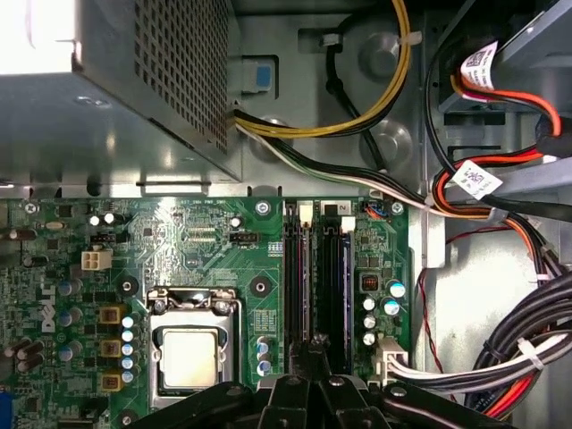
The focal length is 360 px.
1. Let me know the depth of the CPU socket at pixel x=192, y=349.
Roughly 18.9 centimetres.
2. Work out how far the motherboard at pixel x=206, y=269 is from the camera's viewpoint.
It's about 19.5 centimetres away.
3. Which of the two, the spot at pixel x=121, y=256 or the spot at pixel x=147, y=90, is further from the camera?
The spot at pixel x=121, y=256 is further away.
4. Find the distance between the spot at pixel x=159, y=143 and the camera.
I'd estimate 10.5 centimetres.
